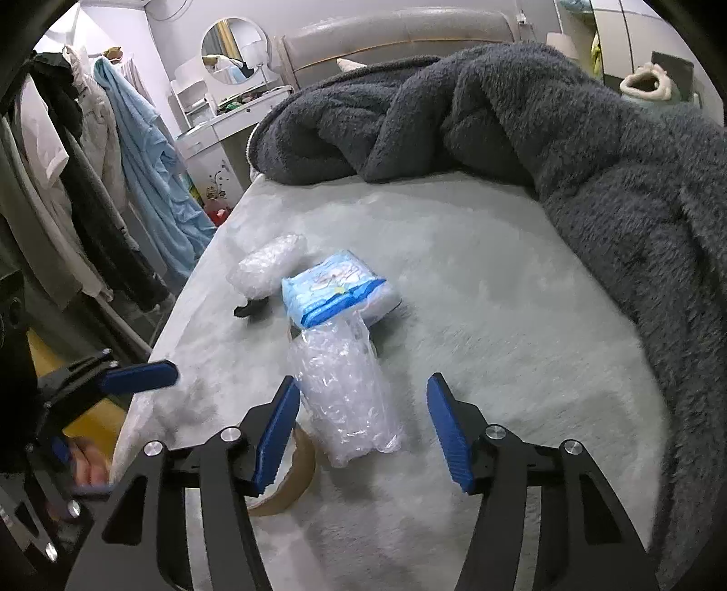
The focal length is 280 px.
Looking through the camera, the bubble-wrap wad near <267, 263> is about 185 mm away.
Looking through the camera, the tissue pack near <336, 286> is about 156 mm away.
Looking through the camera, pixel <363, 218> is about 269 mm away.
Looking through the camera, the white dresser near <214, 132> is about 1203 mm away.
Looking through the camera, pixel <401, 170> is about 311 mm away.
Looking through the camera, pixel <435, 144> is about 280 mm away.
